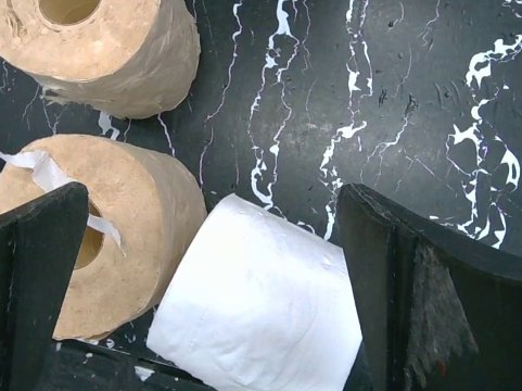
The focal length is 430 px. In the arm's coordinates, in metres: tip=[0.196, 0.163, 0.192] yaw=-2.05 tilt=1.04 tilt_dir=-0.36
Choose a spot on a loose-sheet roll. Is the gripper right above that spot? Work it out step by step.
Loose-sheet roll: at (257, 315)
Where the gripper would land: (266, 198)
Error right in the picture ≈ 0.005 m (measured parallel to the ground, though from here the point appears left of the landing spot)
Error up in the picture ≈ -0.060 m
Picture right, in the arm's axes = (cos(yaw), sin(yaw)) = (cos(-2.05), sin(-2.05)) = (-0.461, -0.887)
Picture up, in the arm's axes = (-sin(yaw), cos(yaw)) = (0.887, -0.461)
Move = error right · picture right + error up · picture up = 0.005 · (-0.461, -0.887) + (-0.060) · (0.887, -0.461) = (-0.056, 0.023) m
Goal = tip + move = (0.196, 0.163) + (-0.056, 0.023) = (0.140, 0.186) m
Length of the move = √((-0.056)² + 0.023²) = 0.061 m
Lined up (within 0.02 m)? 0.061 ≥ 0.02, so no
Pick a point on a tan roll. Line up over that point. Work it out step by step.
Tan roll: at (52, 13)
Where the gripper would land: (266, 198)
Error right in the picture ≈ -0.118 m
Error up in the picture ≈ 0.111 m
Picture right, in the arm's axes = (cos(yaw), sin(yaw)) = (cos(-2.05), sin(-2.05)) = (-0.461, -0.887)
Picture up, in the arm's axes = (-sin(yaw), cos(yaw)) = (0.887, -0.461)
Move = error right · picture right + error up · picture up = -0.118 · (-0.461, -0.887) + 0.111 · (0.887, -0.461) = (0.153, 0.053) m
Goal = tip + move = (0.196, 0.163) + (0.153, 0.053) = (0.349, 0.216) m
Length of the move = √(0.153² + 0.053²) = 0.162 m
Already lined up (within 0.02 m)? 0.162 ≥ 0.02, so no
